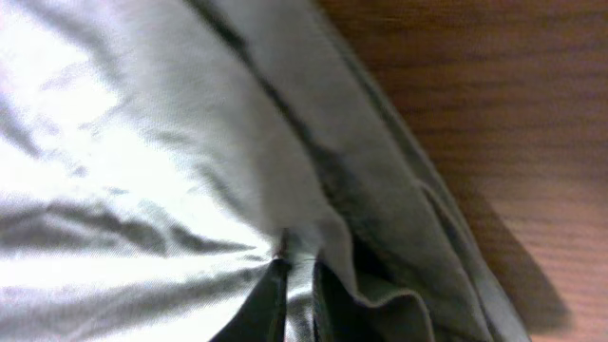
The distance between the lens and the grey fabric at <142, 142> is 8.5 centimetres.
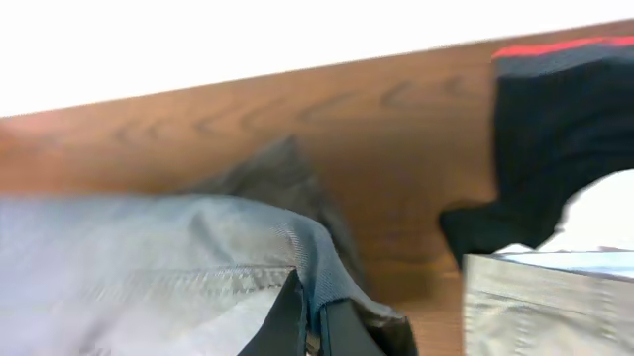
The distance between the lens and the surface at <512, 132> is 41.0 centimetres.
